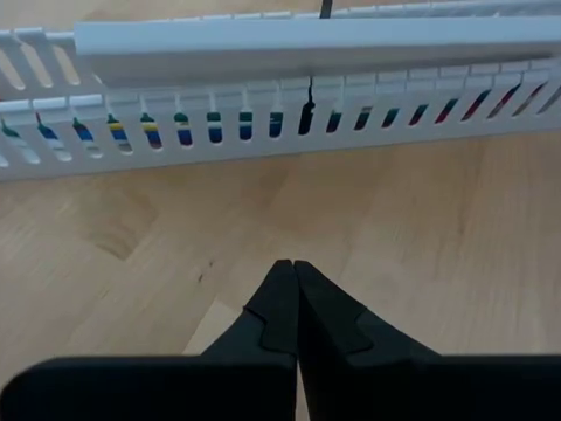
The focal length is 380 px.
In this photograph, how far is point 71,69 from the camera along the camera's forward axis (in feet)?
0.670

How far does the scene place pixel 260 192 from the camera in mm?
188

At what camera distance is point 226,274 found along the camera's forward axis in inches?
6.54

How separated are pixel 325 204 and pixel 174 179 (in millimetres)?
76

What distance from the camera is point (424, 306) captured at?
0.165 metres

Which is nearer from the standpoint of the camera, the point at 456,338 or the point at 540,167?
the point at 456,338

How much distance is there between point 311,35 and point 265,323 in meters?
0.105

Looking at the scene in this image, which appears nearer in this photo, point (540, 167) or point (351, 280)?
point (351, 280)

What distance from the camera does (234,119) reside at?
0.168 metres

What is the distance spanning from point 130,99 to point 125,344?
0.323 ft

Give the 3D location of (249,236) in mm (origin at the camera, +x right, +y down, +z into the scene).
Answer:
(-15, 12, 176)

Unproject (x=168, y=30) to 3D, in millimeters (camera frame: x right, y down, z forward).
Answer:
(-38, -61, 127)

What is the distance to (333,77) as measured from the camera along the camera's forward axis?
6.21 inches

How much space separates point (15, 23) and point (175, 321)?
22.8 centimetres

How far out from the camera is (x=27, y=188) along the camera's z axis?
18.0 centimetres

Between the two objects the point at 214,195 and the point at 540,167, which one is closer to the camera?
the point at 214,195

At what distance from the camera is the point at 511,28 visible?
14.9 centimetres

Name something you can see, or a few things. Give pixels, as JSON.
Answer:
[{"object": "cables", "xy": [185, 135]}]
